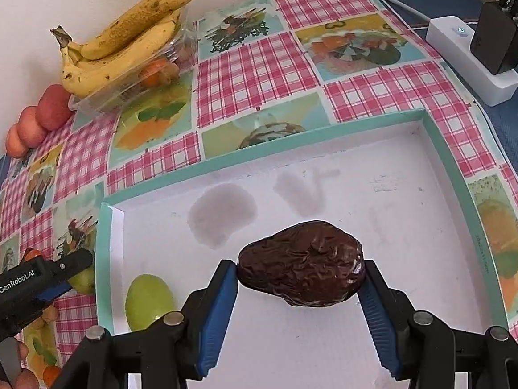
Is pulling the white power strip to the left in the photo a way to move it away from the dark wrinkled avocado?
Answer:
no
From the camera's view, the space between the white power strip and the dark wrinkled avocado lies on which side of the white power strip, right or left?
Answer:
left
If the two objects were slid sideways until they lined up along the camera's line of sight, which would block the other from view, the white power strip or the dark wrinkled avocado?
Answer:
the dark wrinkled avocado
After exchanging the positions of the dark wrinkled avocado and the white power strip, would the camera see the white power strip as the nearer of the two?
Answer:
yes
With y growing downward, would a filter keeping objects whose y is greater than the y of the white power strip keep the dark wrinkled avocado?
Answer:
yes
